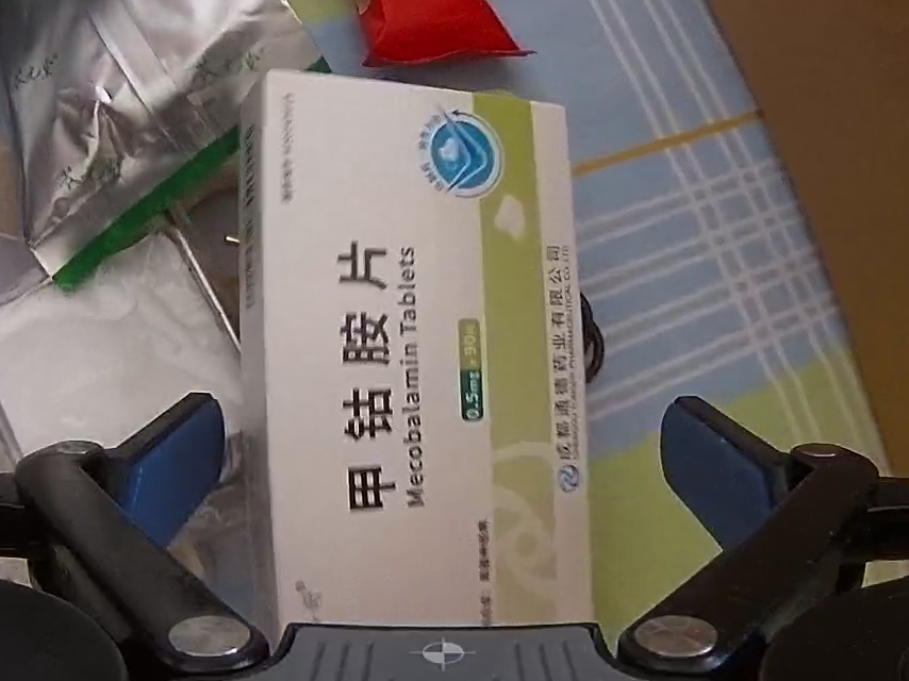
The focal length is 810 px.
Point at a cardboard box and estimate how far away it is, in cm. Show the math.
Position in the image: (411, 308)
Edges: (242, 353), (580, 342)
Apparent size = sqrt((580 - 242)**2 + (353 - 342)**2) = 338 px
Real size ~ 6.0 cm
Distance = focal length * real size / apparent size = 810 * 6.0 / 338 = 14.4 cm
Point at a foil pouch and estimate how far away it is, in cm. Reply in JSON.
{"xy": [133, 19], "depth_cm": 16.4}
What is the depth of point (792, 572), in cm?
6.6
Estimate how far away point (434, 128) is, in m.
0.134
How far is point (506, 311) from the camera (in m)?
0.141
